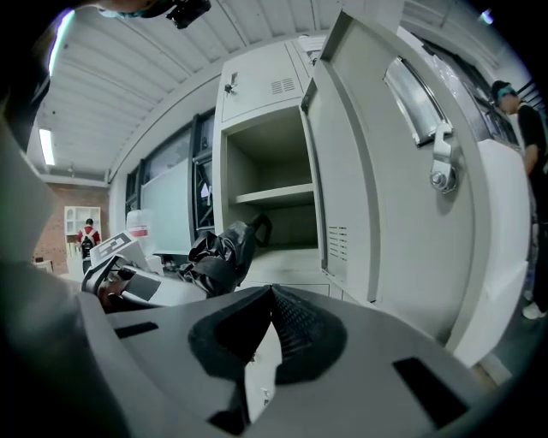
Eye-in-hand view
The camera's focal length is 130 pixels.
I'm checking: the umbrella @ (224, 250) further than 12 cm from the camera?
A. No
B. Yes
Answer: B
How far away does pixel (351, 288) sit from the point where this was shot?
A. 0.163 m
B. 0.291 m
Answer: A
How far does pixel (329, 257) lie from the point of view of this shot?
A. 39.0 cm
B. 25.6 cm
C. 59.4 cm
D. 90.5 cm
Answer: B
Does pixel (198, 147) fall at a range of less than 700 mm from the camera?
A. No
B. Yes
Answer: A
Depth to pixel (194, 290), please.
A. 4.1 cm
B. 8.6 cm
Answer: B
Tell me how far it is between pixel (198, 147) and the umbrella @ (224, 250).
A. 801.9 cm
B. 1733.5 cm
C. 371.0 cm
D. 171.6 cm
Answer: D
